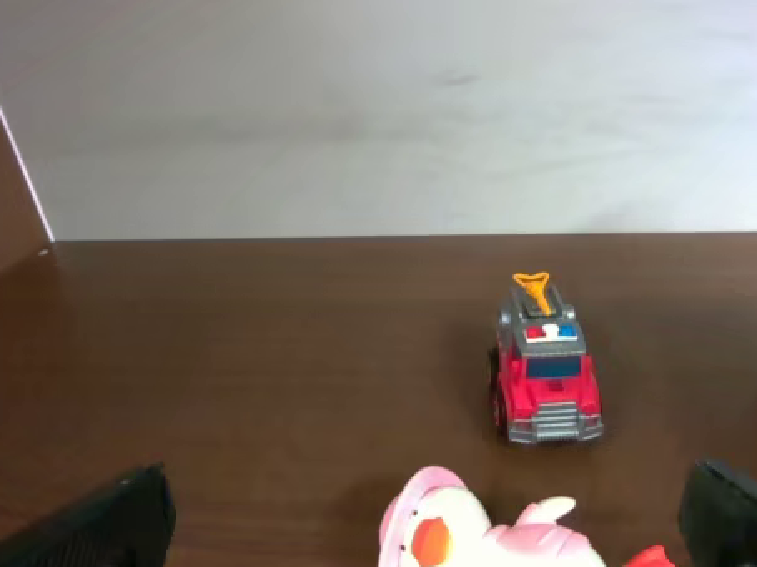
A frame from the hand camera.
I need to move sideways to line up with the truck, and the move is 7 cm right.
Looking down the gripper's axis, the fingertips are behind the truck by 20 cm.
